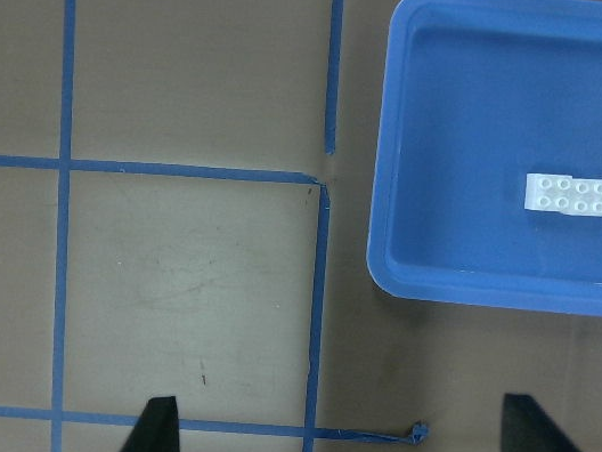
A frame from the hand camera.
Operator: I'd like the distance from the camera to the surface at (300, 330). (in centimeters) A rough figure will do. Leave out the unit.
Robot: 50
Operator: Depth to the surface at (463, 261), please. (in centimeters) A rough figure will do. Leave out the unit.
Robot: 49
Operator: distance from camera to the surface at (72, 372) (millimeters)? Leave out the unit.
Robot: 506
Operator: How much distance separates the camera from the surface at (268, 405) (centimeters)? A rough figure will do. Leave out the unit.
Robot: 51
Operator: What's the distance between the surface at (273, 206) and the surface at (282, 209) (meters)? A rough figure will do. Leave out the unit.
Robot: 0.01
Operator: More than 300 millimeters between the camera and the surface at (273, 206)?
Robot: Yes
